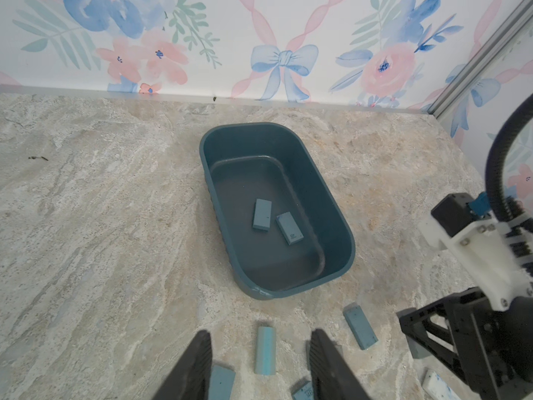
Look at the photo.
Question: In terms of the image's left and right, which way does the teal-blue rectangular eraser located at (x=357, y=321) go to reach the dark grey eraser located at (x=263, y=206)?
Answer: left

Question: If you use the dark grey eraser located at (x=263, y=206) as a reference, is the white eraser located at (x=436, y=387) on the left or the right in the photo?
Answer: right

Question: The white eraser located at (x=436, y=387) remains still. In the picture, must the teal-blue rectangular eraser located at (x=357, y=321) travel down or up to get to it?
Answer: down

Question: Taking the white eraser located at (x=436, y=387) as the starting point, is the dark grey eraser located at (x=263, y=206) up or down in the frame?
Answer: up

